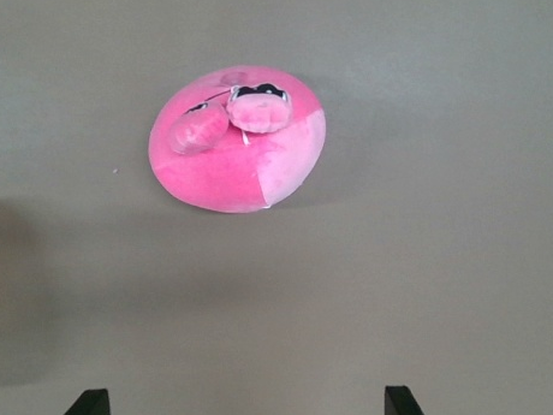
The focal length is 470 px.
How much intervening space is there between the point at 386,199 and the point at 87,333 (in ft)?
1.416

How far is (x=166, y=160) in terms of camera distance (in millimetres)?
471

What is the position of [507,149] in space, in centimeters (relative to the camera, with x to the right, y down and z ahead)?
(28.4, -7.0, 56.9)

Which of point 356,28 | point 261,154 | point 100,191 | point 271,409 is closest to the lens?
point 261,154

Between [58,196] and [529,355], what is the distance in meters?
0.650

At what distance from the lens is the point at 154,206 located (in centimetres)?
58.9

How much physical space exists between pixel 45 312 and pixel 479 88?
2.038ft

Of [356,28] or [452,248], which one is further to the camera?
[452,248]

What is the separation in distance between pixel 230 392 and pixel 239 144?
1.206 feet

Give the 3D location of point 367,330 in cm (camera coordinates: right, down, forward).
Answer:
(12.0, 16.2, 60.7)

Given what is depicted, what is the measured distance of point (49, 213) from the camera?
1.947ft

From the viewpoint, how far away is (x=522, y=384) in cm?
61.4

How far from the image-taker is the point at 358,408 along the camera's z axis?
0.624 metres

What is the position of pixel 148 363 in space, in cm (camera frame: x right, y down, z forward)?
(-17.3, 21.2, 62.1)

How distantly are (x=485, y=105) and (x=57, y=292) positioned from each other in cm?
59.2

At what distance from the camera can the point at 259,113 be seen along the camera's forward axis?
392 mm

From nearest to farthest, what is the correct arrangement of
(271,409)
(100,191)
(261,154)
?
(261,154), (100,191), (271,409)

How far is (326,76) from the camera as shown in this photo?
56.1 cm

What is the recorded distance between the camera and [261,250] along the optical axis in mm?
595

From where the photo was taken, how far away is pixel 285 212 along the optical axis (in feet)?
1.925

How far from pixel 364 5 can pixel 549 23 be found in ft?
0.716

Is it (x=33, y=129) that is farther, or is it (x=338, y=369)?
(x=338, y=369)

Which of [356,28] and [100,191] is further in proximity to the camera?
[100,191]
